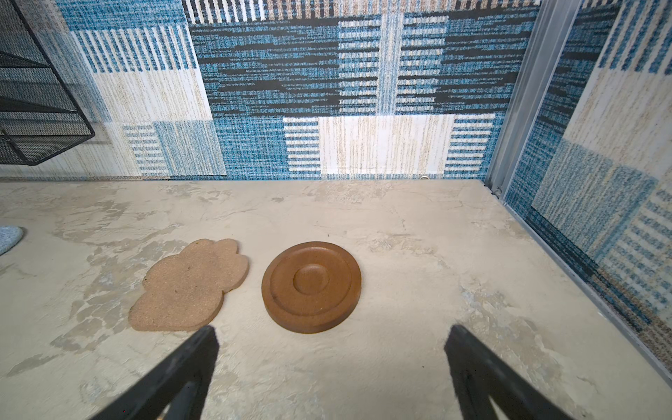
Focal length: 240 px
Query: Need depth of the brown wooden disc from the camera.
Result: 26.0 cm
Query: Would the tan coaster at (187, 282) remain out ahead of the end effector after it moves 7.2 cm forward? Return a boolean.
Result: True
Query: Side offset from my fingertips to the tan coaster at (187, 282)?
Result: Left: 16.1 cm
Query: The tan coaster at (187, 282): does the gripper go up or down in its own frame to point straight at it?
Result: Down
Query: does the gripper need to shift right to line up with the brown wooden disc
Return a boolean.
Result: False
